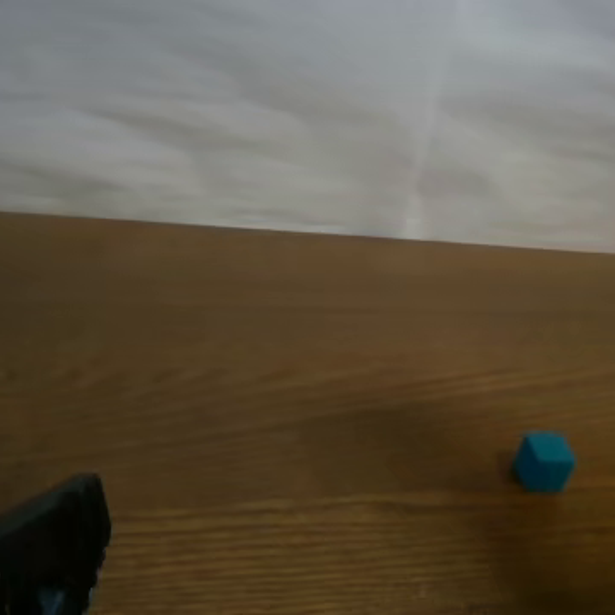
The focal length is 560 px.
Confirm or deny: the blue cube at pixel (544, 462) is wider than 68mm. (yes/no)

no

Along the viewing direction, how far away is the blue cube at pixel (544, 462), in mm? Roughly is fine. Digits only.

344

